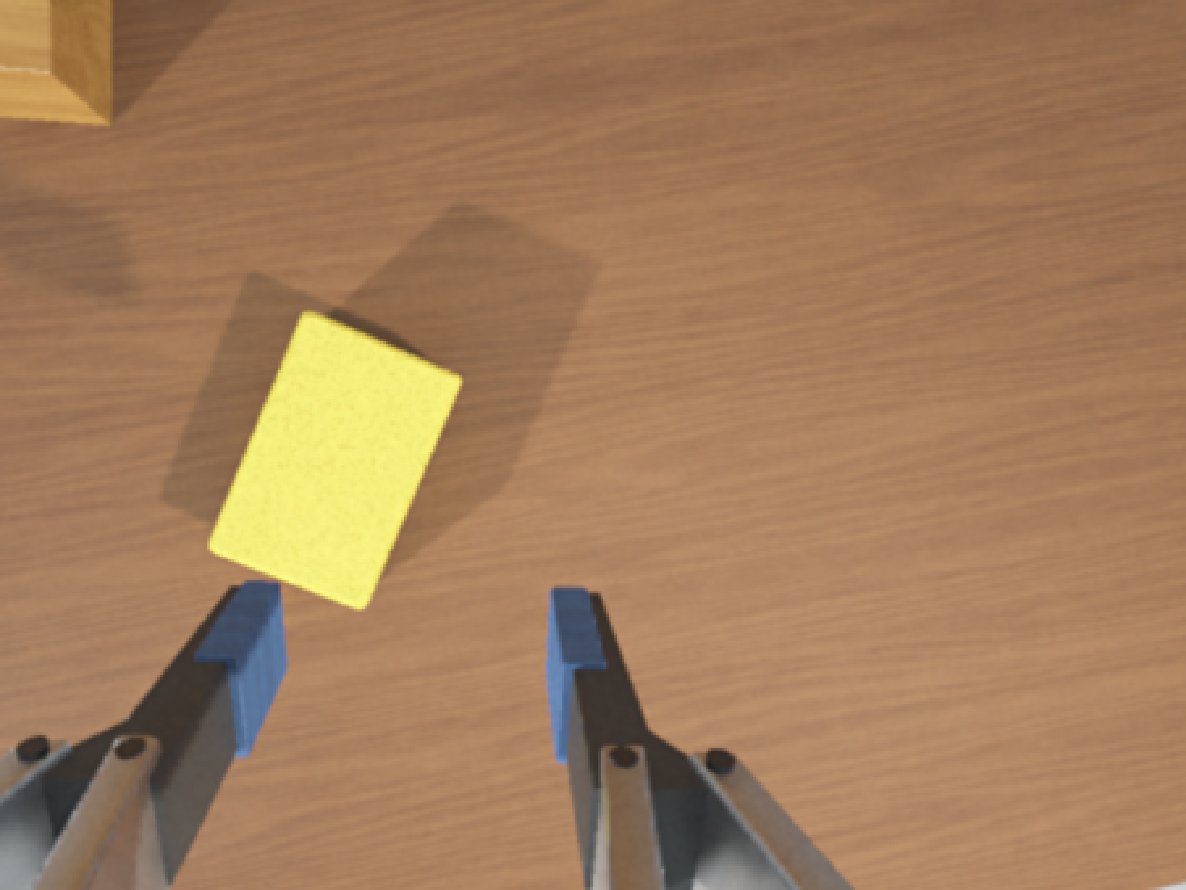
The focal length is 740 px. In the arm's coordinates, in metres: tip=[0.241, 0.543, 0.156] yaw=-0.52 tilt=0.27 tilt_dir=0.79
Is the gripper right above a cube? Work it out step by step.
Cube: at (3, 17)
Going straight down, the gripper lands at: (426, 518)
Gap right in the image ≈ -0.154 m
Gap up in the image ≈ 0.188 m
Image right, in the arm's axes = (cos(yaw), sin(yaw)) = (cos(-0.52), sin(-0.52)) = (0.868, -0.497)
Image up, in the arm's axes = (-sin(yaw), cos(yaw)) = (0.497, 0.868)
Move = gap right × image right + gap up × image up = -0.154 × (0.868, -0.497) + 0.188 × (0.497, 0.868) = (-0.040, 0.240) m
Goal = tip + move = (0.241, 0.543) + (-0.040, 0.240) = (0.201, 0.783) m
Length of the move = √((-0.040)² + 0.240²) = 0.243 m
Lined up (within 0.02 m)? 0.243 ≥ 0.02, so no
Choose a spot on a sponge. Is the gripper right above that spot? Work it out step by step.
Sponge: at (334, 460)
Going straight down, the gripper lands at: (426, 518)
Gap right in the image ≈ -0.038 m
Gap up in the image ≈ 0.029 m
Image right, in the arm's axes = (cos(yaw), sin(yaw)) = (cos(-0.52), sin(-0.52)) = (0.868, -0.497)
Image up, in the arm's axes = (-sin(yaw), cos(yaw)) = (0.497, 0.868)
Move = gap right × image right + gap up × image up = -0.038 × (0.868, -0.497) + 0.029 × (0.497, 0.868) = (-0.019, 0.044) m
Goal = tip + move = (0.241, 0.543) + (-0.019, 0.044) = (0.222, 0.587) m
Length of the move = √((-0.019)² + 0.044²) = 0.048 m
Lined up (within 0.02 m)? 0.048 ≥ 0.02, so no
